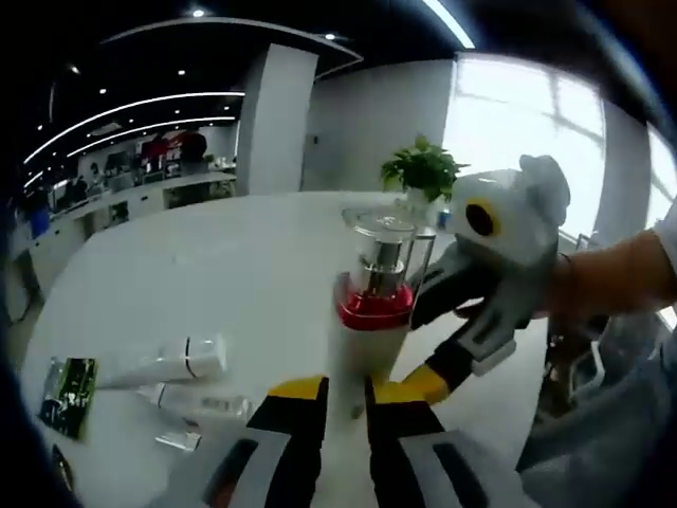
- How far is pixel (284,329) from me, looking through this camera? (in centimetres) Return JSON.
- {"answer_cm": 25.5}
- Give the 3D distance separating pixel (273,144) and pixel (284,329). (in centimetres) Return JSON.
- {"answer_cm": 262.1}
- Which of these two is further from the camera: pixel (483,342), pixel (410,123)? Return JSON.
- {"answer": "pixel (410,123)"}
